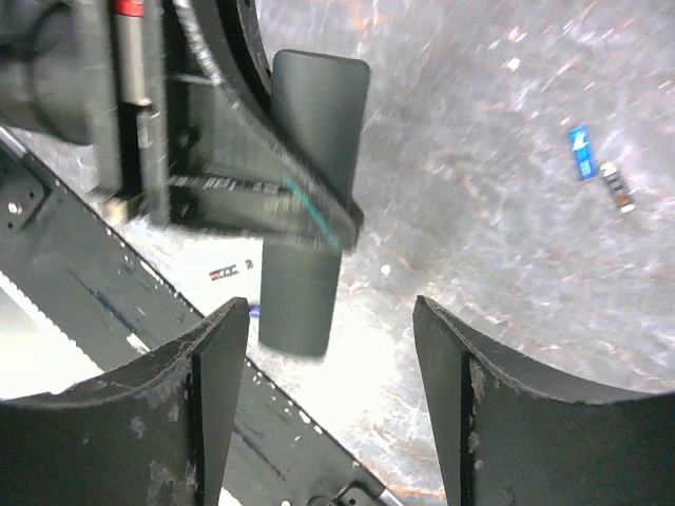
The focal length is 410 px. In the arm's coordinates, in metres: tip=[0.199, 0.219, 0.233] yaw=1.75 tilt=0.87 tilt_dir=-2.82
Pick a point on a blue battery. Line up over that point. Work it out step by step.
Blue battery: at (586, 168)
Where the gripper would land: (372, 267)
Offset right in the picture ~ 0.174 m
Offset up in the picture ~ 0.081 m
Picture right, in the arm's axes = (cos(yaw), sin(yaw)) = (cos(1.75), sin(1.75)) = (-0.178, 0.984)
Picture up, in the arm's axes = (-sin(yaw), cos(yaw)) = (-0.984, -0.178)
Move = offset right * picture right + offset up * picture up = 0.174 * (-0.178, 0.984) + 0.081 * (-0.984, -0.178) = (-0.111, 0.157) m
New position = tip + move = (0.199, 0.219) + (-0.111, 0.157) = (0.088, 0.376) m
Distance to move = sqrt((-0.111)**2 + 0.157**2) = 0.192 m
Lined up before moving (within 0.02 m)? 0.192 >= 0.02, so no
